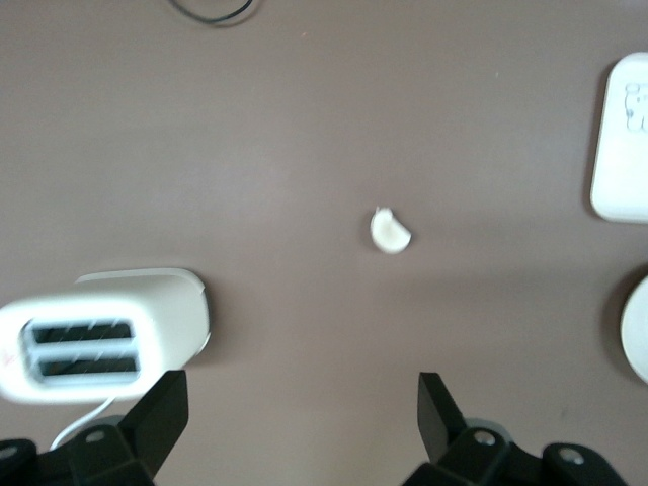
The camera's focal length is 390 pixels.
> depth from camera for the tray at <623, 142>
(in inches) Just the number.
21.3
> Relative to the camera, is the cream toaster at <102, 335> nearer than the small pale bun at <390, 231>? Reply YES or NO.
YES
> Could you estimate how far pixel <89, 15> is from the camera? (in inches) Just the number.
22.4
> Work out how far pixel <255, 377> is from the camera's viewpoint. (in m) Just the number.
0.618
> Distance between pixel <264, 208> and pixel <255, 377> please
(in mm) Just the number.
266
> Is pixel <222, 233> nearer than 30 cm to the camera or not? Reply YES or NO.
NO
